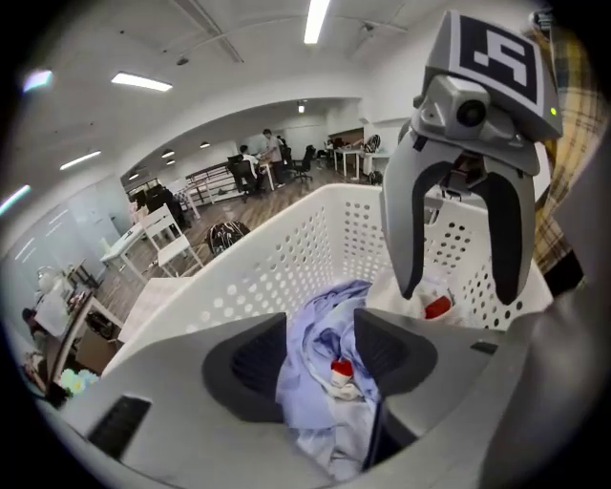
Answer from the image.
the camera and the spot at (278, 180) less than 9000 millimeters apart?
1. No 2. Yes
2
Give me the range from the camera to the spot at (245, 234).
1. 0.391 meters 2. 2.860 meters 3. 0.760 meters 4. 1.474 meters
4
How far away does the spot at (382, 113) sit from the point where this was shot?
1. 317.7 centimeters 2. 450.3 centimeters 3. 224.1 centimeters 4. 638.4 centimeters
3
